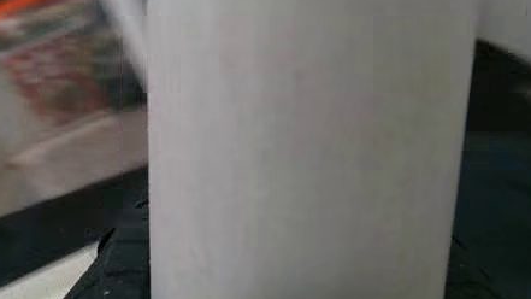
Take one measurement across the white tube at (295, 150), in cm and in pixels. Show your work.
Actual size ≈ 3.7 cm
Edges: (149, 150), (460, 150)
Size in pixels = 460 - 149 = 311 px
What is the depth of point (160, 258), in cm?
5.9
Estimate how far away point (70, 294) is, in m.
0.067
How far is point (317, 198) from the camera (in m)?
0.052
